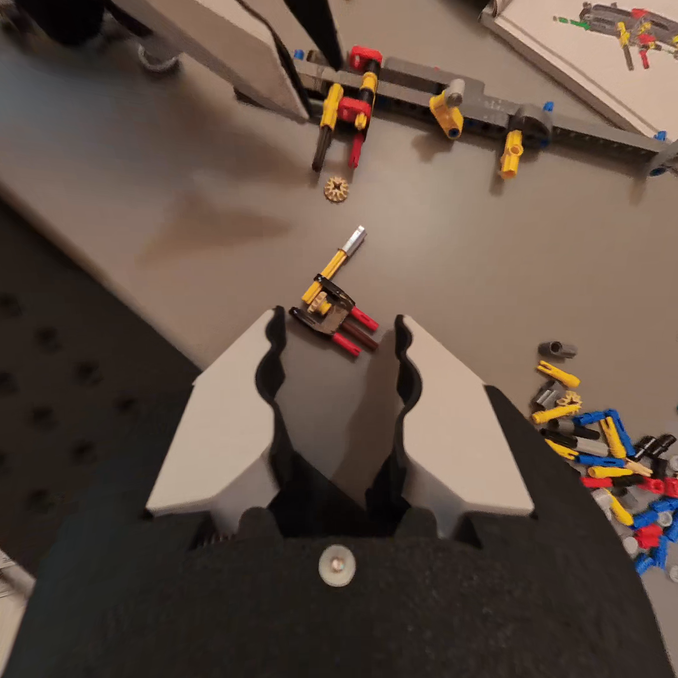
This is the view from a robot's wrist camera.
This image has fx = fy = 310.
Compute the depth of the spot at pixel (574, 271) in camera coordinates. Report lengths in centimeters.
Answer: 17.0 cm.
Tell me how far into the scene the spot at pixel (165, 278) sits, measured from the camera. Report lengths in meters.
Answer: 0.156 m.
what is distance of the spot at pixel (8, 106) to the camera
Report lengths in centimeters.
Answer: 16.0 cm.
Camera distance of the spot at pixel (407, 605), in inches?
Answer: 1.7 in.
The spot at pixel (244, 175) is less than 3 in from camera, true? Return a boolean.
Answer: False
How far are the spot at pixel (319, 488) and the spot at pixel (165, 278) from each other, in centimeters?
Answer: 12.5 cm.
